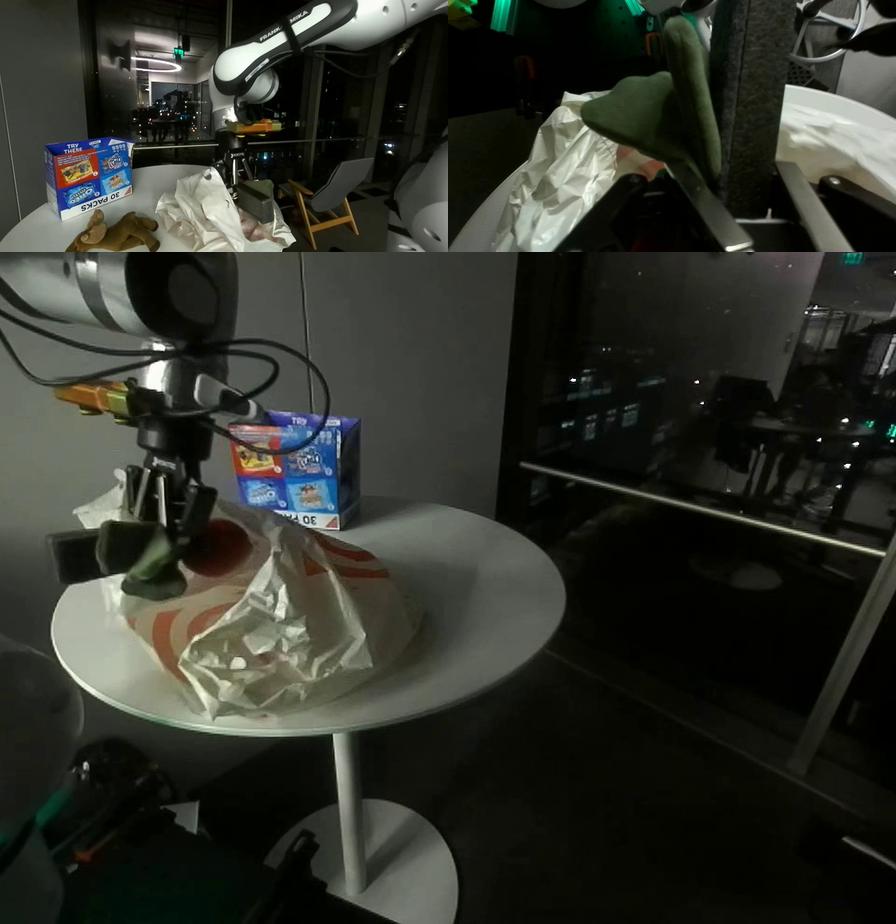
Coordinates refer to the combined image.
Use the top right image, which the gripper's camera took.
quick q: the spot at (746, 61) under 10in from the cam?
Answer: yes
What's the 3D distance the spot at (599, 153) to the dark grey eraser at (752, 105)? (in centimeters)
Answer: Approximately 24.3cm.
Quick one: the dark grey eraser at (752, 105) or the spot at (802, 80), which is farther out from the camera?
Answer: the spot at (802, 80)
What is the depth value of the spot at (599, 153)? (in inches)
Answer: Roughly 12.4in from the viewpoint.
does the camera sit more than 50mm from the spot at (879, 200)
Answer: yes
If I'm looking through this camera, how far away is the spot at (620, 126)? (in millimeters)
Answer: It's roughly 129mm from the lens.
